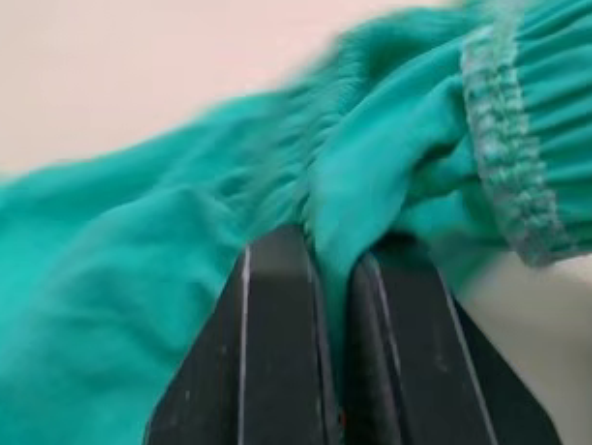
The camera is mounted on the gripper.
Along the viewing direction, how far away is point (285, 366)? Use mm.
67 mm
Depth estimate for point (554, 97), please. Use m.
0.089 m
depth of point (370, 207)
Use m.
0.088 m
